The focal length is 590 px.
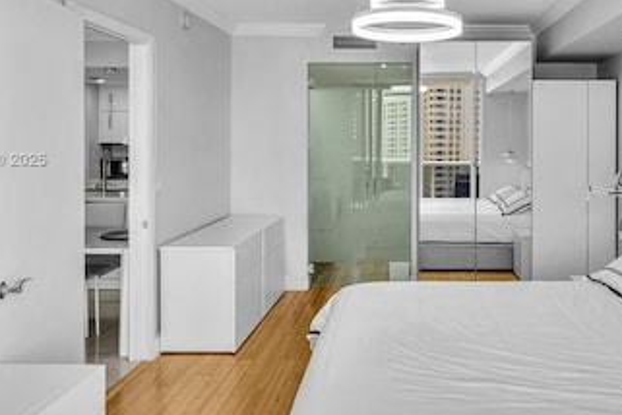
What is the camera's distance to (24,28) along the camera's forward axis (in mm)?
2604

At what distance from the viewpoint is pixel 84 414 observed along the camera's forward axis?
2.29 metres

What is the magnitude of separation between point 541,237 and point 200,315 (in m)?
2.84

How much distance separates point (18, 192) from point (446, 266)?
388cm

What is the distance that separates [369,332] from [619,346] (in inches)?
43.3

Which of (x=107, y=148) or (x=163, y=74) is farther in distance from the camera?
(x=107, y=148)

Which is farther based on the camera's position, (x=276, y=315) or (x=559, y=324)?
(x=276, y=315)

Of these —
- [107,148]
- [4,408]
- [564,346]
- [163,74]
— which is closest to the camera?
[4,408]

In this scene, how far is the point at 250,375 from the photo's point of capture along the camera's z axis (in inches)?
160

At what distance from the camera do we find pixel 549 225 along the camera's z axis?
16.0 ft

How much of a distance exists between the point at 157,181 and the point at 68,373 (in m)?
2.22

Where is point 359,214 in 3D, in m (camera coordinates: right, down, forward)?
(0.52, 0.06, 6.03)

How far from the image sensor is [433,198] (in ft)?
17.4

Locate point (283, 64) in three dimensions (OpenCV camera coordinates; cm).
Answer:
(-24, -142, 586)

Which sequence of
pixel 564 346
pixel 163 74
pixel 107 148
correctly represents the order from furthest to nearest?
pixel 107 148 > pixel 163 74 > pixel 564 346

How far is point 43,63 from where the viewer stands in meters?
2.76

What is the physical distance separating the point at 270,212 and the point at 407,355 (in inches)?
146

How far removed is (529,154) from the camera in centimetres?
487

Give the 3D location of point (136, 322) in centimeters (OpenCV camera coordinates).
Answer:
(-115, 77, 442)

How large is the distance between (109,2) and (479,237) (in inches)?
140

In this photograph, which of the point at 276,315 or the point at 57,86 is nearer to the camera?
the point at 57,86

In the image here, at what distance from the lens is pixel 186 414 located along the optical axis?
11.7ft

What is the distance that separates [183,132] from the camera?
15.8 ft
